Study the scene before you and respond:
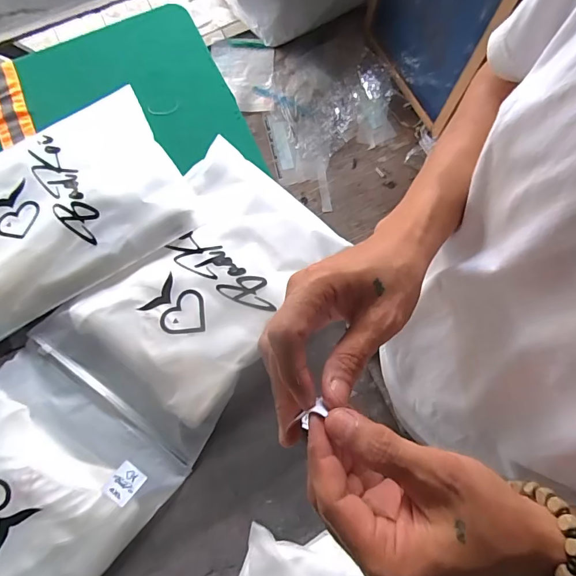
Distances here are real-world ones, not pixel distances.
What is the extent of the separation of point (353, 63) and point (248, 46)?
401 millimetres

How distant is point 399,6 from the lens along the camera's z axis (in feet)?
4.60

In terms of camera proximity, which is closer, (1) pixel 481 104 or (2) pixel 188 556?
(1) pixel 481 104

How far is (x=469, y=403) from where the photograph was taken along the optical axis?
331mm

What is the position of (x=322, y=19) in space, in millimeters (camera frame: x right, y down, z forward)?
(134, -997, 1536)

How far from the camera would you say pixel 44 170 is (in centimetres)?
60.9

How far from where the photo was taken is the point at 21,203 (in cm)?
59.8

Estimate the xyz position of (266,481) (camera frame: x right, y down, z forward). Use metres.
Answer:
(-0.024, 0.242, 0.534)

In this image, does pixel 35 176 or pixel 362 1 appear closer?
pixel 35 176

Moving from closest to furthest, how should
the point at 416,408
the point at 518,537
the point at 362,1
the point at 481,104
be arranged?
1. the point at 518,537
2. the point at 481,104
3. the point at 416,408
4. the point at 362,1

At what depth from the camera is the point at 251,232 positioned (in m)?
0.57

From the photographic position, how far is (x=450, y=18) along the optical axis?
1409 millimetres

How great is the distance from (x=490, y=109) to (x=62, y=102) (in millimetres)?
647

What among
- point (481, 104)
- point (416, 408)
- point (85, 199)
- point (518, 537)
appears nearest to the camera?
point (518, 537)

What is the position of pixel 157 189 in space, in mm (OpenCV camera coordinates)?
(-174, -134, 588)

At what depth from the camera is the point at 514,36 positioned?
11.77 inches

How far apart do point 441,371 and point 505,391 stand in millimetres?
68

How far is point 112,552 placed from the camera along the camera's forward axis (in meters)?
0.51

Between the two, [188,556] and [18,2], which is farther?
[18,2]

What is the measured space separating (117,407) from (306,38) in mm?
1504

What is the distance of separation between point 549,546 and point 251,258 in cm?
42.9

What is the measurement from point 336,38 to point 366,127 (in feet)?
1.31

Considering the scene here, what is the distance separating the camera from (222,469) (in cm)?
53.5
